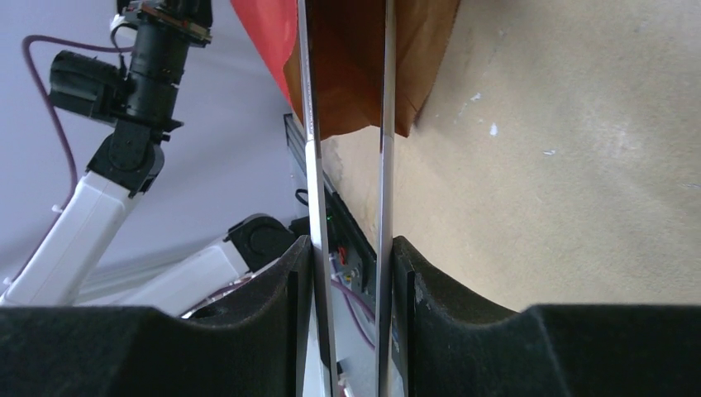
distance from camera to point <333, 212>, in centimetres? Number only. 50.9
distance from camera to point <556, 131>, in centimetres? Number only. 15.5
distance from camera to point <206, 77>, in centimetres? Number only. 60.5
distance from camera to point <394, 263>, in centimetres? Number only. 12.1
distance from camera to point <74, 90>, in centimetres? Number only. 39.8
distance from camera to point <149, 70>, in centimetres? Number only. 41.2
